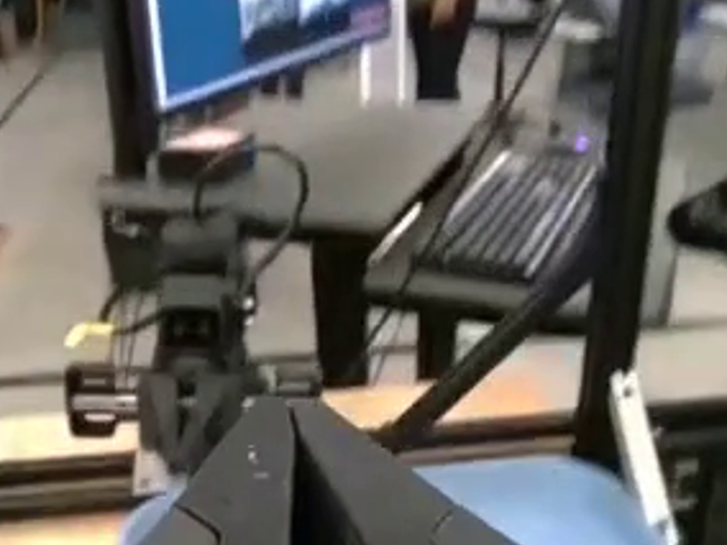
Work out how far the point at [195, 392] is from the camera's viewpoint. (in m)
Depth: 0.56 m.
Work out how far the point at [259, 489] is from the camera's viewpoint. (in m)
Depth: 0.08 m.
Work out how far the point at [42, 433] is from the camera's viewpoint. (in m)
Depth: 0.85 m.
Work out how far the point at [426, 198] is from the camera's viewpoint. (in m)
Depth: 1.21 m.
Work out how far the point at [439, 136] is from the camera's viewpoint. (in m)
Depth: 1.39 m.
